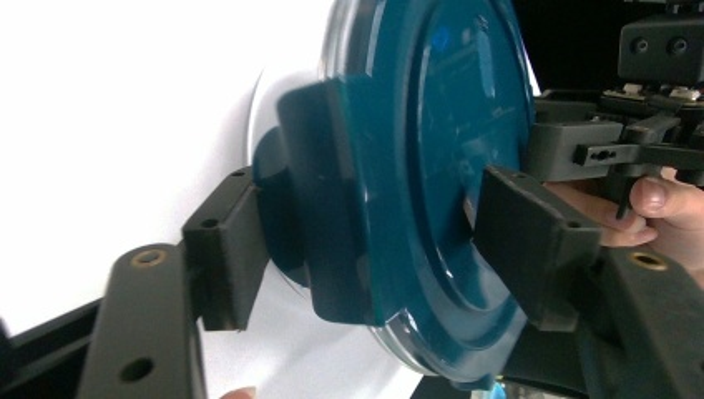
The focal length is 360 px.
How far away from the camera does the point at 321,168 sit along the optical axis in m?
0.08

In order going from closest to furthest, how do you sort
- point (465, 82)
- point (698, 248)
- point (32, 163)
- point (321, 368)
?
point (32, 163), point (465, 82), point (321, 368), point (698, 248)

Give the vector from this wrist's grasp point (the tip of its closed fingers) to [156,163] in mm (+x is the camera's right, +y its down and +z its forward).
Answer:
(-69, -7, 10)

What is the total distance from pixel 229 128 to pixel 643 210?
20.2cm

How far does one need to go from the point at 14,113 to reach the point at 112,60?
0.03m

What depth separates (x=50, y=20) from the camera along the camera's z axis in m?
0.10

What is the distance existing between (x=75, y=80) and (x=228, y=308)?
3.30 inches

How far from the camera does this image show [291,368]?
0.460ft

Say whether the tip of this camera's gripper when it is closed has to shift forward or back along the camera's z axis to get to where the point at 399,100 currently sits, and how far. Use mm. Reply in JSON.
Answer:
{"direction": "back", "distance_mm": 21}

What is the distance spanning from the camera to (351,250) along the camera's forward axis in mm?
78

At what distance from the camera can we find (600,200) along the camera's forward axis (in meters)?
0.20

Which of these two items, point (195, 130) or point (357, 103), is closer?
point (357, 103)

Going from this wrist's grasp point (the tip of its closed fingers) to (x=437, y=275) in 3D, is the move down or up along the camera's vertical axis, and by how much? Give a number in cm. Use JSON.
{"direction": "down", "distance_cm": 2.4}

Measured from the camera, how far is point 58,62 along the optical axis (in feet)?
0.34

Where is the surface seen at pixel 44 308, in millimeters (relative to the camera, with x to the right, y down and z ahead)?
(-79, 28, 91)

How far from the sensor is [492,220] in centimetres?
9.7

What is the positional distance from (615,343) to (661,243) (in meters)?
0.20

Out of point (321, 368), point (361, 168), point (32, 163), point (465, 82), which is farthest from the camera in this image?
point (321, 368)

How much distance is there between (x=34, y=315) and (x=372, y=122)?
3.81 inches

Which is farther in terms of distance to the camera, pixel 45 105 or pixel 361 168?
pixel 45 105

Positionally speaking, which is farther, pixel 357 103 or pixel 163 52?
pixel 163 52

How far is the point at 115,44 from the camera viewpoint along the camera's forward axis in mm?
115

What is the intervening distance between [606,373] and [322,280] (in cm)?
5.8

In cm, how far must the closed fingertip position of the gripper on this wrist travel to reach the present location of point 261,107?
7.1

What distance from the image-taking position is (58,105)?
0.332ft

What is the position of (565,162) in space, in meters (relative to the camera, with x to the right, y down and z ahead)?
(0.089, -0.016, 0.150)

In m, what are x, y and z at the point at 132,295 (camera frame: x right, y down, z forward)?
(-0.039, 0.017, 0.063)
